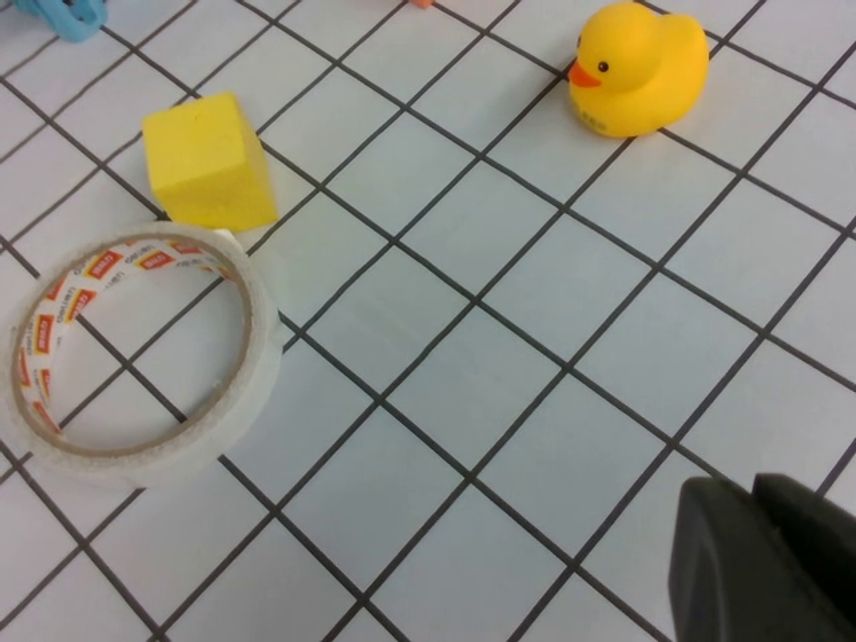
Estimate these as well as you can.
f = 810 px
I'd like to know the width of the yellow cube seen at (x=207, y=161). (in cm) 4.4 cm
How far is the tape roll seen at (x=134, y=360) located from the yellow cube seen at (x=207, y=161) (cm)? 7.3 cm
